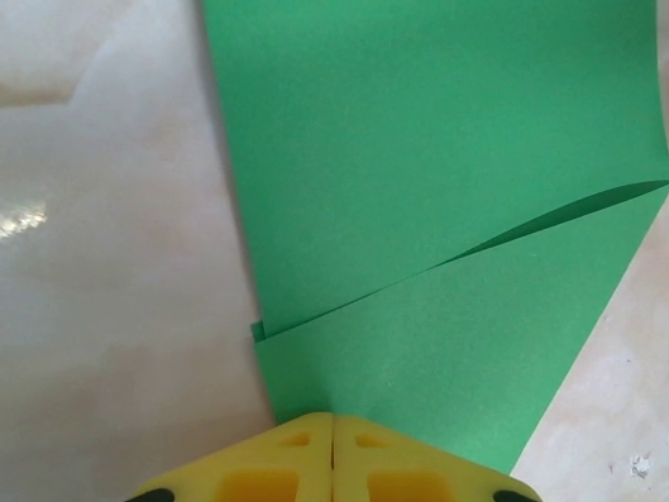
<question>Let me know the depth of the point at column 148, row 319.</question>
<answer>80 millimeters</answer>
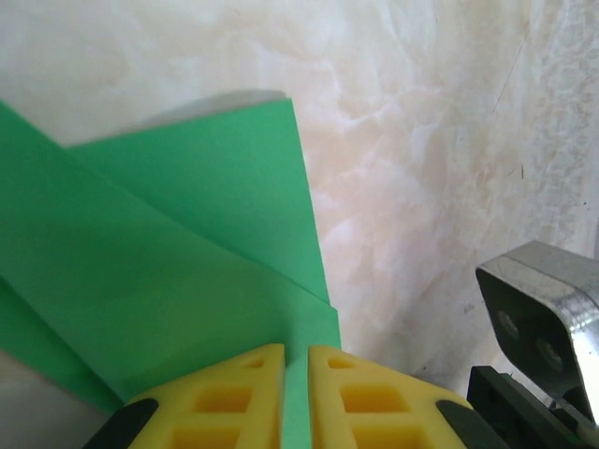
<question>Let me know the depth of the point at column 148, row 188.</question>
<answer>67 millimeters</answer>
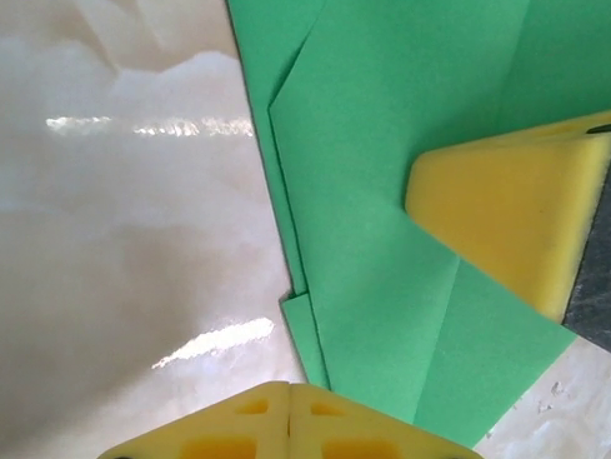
<question>Let me know the depth of the point at column 206, row 1.</question>
<answer>92 millimeters</answer>
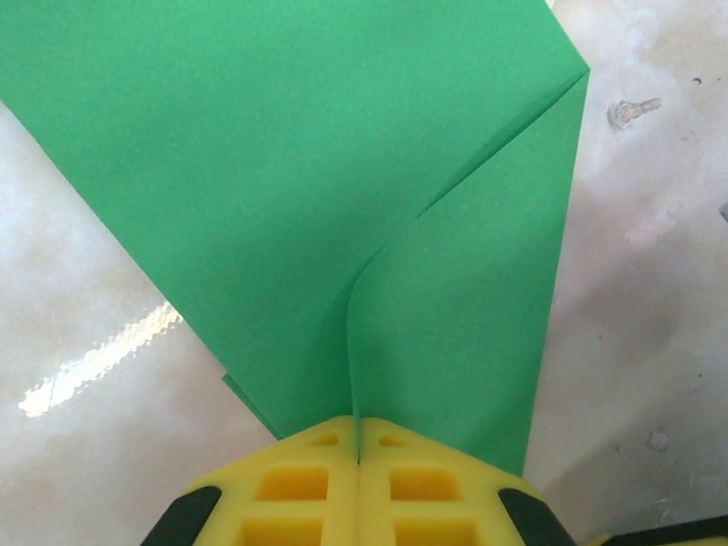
<question>Let me know the depth of the point at column 271, row 75.</question>
<answer>83 millimeters</answer>
